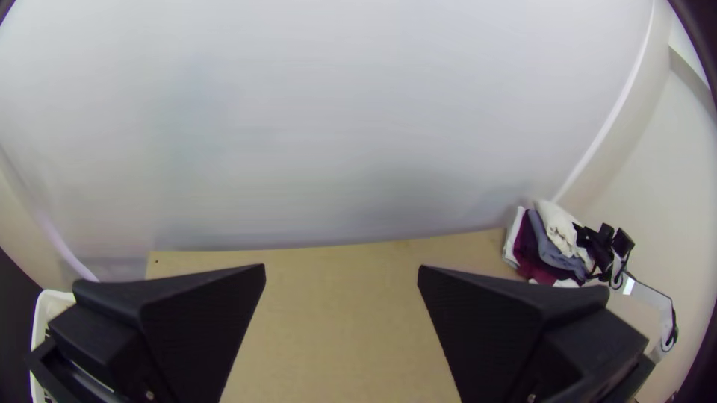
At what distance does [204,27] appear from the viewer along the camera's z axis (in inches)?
9.31

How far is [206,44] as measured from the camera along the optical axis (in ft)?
0.837

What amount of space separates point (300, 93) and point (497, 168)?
53.3cm

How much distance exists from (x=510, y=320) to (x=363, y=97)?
1.263 ft

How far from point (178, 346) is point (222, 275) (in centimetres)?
2.9

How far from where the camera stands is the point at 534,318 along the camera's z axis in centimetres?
4.2

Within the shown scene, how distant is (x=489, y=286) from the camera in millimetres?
62

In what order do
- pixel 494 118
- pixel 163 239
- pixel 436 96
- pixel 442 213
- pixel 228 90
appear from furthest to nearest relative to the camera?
pixel 442 213
pixel 163 239
pixel 494 118
pixel 436 96
pixel 228 90

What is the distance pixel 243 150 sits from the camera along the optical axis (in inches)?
15.85

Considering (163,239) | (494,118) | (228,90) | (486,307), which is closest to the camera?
(486,307)

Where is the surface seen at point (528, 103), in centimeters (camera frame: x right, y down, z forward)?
(42.7, -23.5, 43.6)

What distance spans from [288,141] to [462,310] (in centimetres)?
38.9

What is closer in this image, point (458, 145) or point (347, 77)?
point (347, 77)

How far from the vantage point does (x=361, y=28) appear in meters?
0.291

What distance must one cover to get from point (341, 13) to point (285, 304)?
1.622 ft

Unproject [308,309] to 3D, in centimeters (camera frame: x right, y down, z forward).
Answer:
(-6.2, 19.8, 46.5)

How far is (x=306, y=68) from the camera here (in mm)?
323

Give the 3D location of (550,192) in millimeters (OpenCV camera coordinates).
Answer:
(844, -54, 780)

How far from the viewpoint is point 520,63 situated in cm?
35.5

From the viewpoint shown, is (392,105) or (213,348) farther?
(392,105)

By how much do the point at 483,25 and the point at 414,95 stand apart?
0.605 feet

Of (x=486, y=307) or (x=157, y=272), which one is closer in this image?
(x=486, y=307)

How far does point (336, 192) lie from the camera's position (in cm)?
52.8
